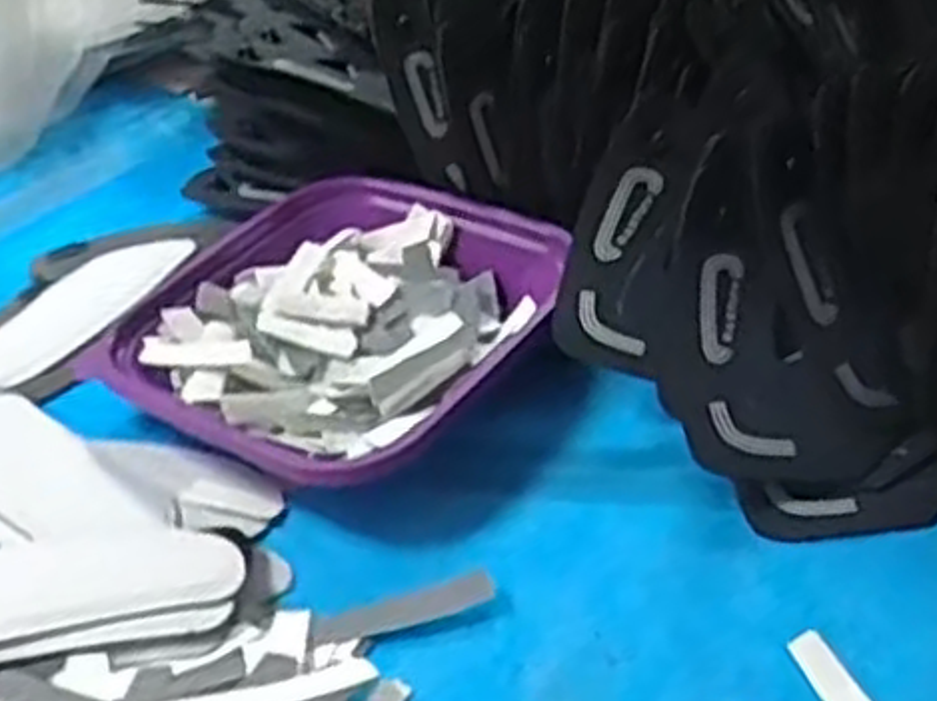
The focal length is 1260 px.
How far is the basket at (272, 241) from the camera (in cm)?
59.2
